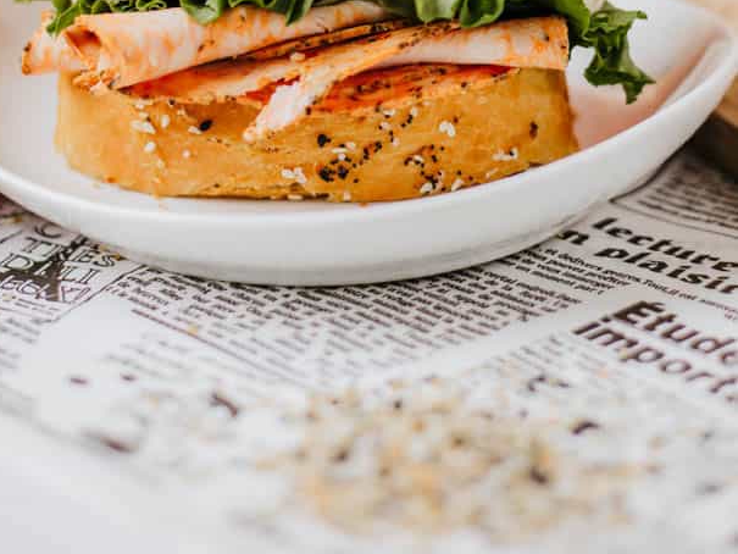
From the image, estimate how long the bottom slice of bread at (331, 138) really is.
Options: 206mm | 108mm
108mm
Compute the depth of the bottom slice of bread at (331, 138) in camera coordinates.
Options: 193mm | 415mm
415mm
